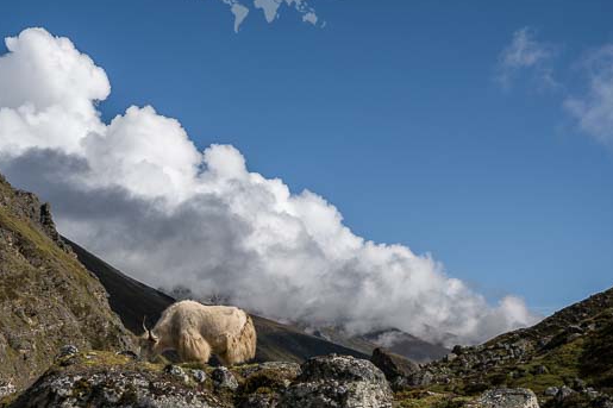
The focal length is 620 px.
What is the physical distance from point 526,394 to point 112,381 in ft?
65.8

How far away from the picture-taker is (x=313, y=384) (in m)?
26.4

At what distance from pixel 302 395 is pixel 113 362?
500 inches

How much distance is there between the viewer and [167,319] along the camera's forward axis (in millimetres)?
45008

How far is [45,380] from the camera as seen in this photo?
25.6m

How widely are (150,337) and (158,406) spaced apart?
71.2 feet

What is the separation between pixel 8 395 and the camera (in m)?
35.0

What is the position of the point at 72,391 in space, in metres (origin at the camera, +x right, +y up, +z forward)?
(-9.64, -7.75, 24.02)

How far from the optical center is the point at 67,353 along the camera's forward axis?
121 feet

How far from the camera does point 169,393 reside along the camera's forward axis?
79.6ft

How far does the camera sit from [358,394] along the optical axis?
26599mm

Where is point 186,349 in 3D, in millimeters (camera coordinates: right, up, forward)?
(-9020, -10918, 44559)

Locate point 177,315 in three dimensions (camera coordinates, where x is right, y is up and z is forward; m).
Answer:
(-9.75, -8.54, 45.25)

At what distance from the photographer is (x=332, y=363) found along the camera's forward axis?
96.7ft

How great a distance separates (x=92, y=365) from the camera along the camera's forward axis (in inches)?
1064

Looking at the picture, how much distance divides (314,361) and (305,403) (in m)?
4.85
